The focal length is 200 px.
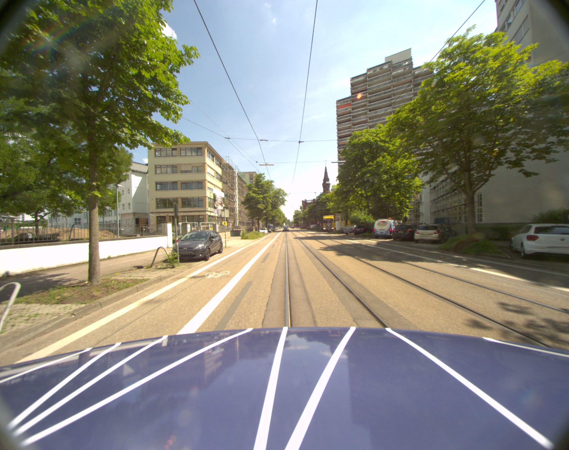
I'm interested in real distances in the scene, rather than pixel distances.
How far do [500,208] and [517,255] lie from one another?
452 inches

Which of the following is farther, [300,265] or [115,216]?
[115,216]

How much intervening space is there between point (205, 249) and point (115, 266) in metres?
3.78

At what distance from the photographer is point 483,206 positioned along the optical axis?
18.3m

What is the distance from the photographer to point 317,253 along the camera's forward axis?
1195 centimetres

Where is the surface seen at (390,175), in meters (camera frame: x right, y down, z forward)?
(13.62, -6.72, 26.03)

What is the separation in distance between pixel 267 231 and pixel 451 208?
31.5m

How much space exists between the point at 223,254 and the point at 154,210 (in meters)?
42.7

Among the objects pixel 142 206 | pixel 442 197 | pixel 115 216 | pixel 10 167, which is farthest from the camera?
pixel 115 216

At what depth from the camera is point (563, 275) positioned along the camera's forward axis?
6.16 m

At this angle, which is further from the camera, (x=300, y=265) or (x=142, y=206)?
(x=142, y=206)

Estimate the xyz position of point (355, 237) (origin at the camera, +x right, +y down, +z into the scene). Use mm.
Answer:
(8664, 1297, 24596)

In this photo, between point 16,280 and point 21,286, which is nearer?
point 21,286

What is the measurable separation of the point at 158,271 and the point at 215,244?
127 inches

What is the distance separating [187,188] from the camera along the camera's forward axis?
4589cm

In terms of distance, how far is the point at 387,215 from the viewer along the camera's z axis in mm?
33385

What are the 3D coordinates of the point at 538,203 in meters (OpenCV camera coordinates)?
(21.08, -1.99, 16.68)

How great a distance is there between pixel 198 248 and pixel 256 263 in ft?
9.34

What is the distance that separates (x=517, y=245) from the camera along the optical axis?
887 cm

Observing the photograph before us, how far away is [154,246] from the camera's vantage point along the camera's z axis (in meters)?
13.4

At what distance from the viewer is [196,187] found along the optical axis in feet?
156

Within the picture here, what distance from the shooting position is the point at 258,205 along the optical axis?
34.0 m

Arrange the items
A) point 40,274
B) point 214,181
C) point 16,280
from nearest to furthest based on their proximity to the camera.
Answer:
point 16,280, point 40,274, point 214,181
